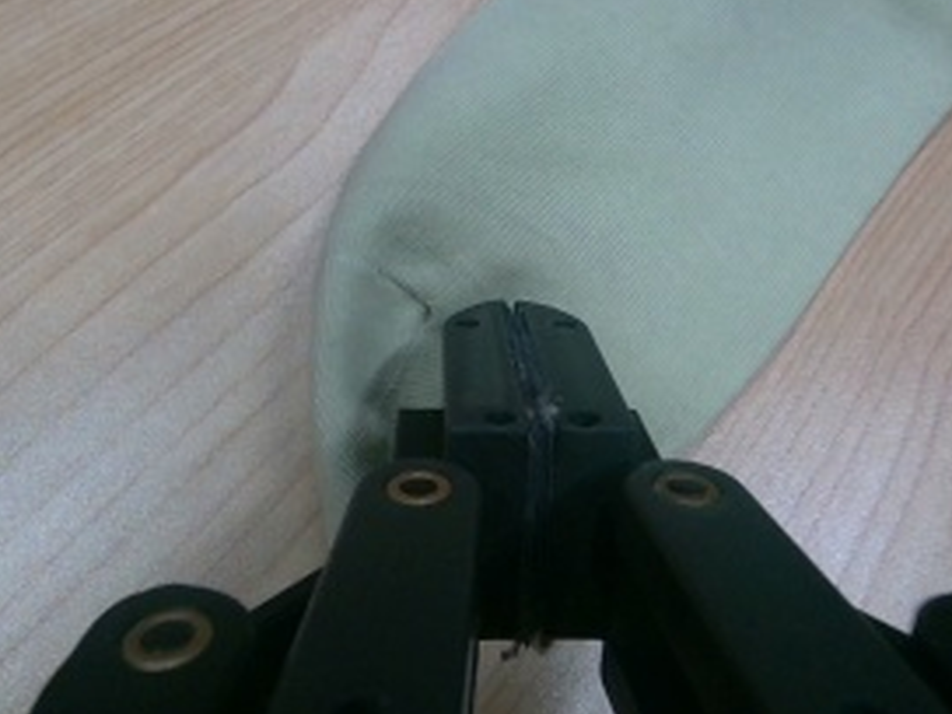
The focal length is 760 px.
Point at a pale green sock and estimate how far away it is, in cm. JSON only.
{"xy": [635, 159], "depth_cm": 12.8}
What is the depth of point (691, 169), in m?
0.130
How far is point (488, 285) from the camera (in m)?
0.103
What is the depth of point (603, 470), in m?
0.076
